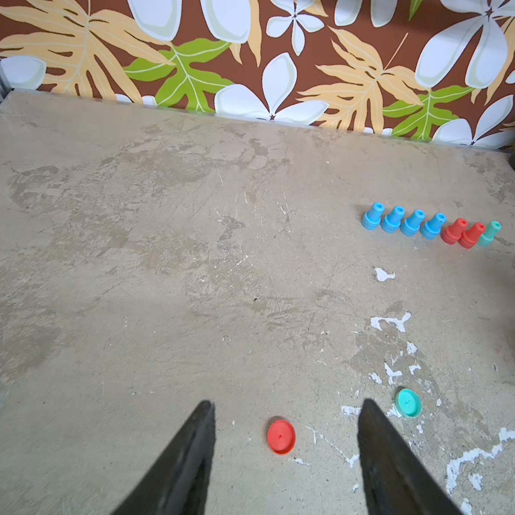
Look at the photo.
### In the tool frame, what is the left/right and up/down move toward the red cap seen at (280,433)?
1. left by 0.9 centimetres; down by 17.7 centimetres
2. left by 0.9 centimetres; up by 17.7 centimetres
1

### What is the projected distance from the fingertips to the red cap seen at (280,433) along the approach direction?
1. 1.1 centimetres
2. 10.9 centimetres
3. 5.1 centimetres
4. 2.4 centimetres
2

